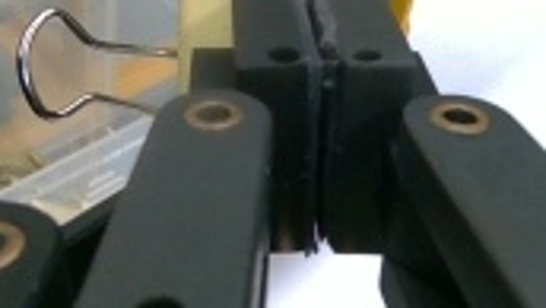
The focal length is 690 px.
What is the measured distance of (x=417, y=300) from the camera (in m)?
0.09

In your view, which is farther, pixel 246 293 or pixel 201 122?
pixel 201 122

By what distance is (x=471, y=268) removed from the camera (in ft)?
0.22

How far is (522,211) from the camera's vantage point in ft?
0.22

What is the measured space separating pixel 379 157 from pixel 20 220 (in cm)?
4.8

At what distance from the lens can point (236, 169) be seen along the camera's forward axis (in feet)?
0.24

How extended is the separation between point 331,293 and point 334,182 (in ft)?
0.96

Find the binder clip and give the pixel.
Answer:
(204,17)

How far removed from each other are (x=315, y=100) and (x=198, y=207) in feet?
0.10

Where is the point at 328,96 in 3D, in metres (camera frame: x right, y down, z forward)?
(0.007, -0.008, 0.093)

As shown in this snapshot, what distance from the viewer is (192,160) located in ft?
0.24

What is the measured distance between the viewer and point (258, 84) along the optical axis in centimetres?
9.0

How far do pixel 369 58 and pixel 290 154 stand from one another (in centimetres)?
1.7

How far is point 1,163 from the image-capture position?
10.45 inches

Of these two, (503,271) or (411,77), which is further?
(411,77)

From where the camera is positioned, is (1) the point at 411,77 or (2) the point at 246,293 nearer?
(2) the point at 246,293

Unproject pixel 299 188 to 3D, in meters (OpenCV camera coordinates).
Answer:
(0.004, 0.005, 0.097)

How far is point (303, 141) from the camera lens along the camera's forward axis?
3.70 inches
